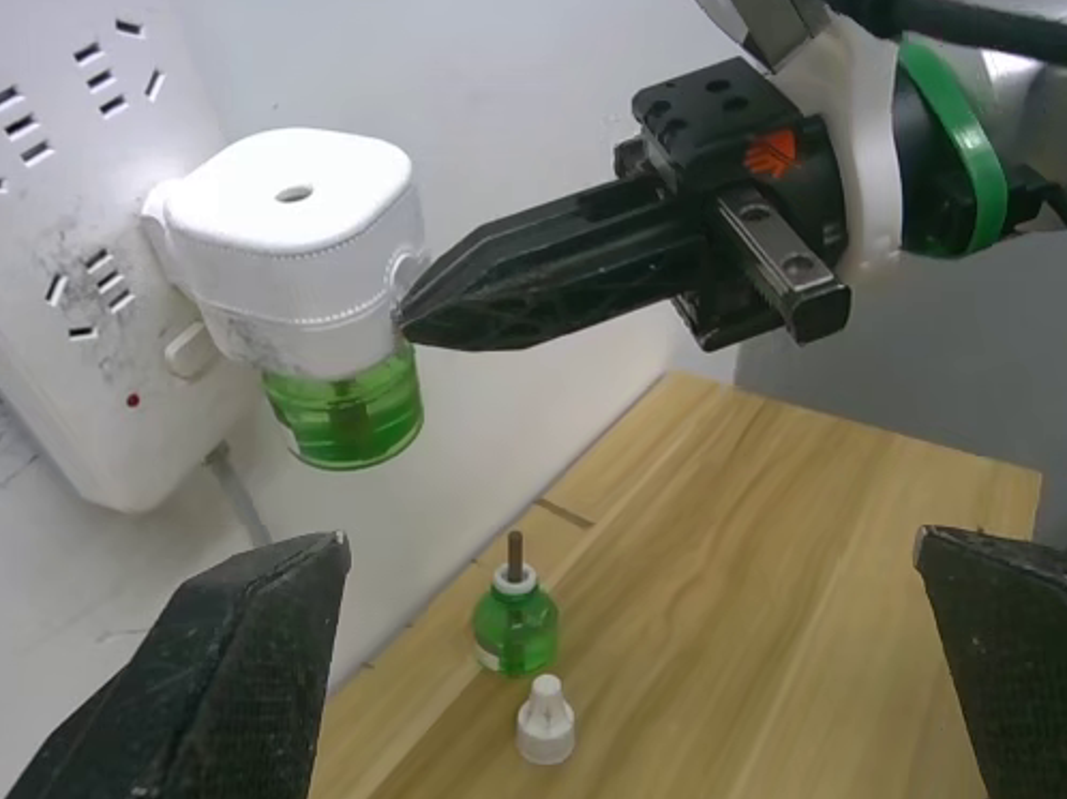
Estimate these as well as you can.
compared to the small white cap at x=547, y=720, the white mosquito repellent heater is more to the left in this shot.
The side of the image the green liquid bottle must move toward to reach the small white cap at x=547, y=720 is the right.
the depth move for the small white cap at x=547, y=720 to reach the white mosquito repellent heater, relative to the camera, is closer
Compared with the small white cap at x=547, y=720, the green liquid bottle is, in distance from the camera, closer.
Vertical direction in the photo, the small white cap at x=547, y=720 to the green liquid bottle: up.
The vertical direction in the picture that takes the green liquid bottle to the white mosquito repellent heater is up.
